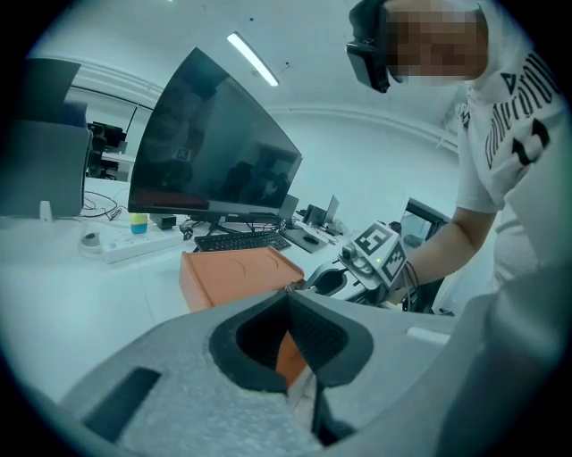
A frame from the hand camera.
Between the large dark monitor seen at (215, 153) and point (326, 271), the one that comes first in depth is point (326, 271).
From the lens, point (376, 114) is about 161.4cm away.
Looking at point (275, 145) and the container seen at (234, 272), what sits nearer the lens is the container seen at (234, 272).
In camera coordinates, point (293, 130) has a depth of 278.0cm.
